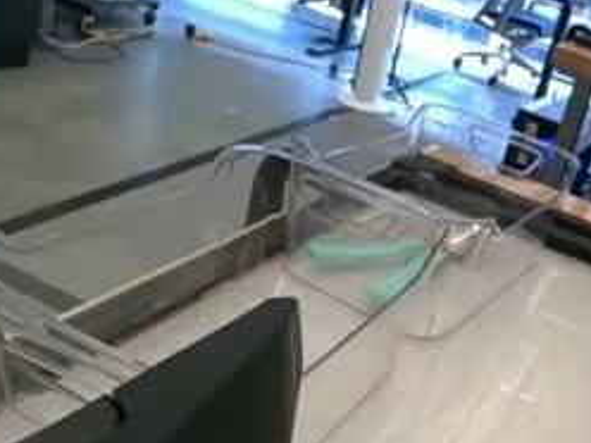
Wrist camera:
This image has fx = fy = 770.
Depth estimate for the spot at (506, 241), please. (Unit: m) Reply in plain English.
Looking through the camera, the spot at (506, 241) is about 0.70 metres away.

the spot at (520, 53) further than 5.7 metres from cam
no

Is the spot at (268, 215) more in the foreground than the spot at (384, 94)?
yes

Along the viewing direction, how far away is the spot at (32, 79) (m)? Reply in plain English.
The distance between the lens and the spot at (32, 79) is 3.30 metres.

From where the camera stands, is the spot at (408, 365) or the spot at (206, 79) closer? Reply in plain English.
In the depth comparison of the spot at (408, 365) and the spot at (206, 79), the closer one is the spot at (408, 365).

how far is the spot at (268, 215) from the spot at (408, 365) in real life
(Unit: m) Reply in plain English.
The 3D distance between the spot at (408, 365) and the spot at (268, 215) comes to 0.20 metres.

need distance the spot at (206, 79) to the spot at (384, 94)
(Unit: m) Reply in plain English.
The straight-line distance between the spot at (206, 79) and the spot at (384, 94) is 0.84 metres.

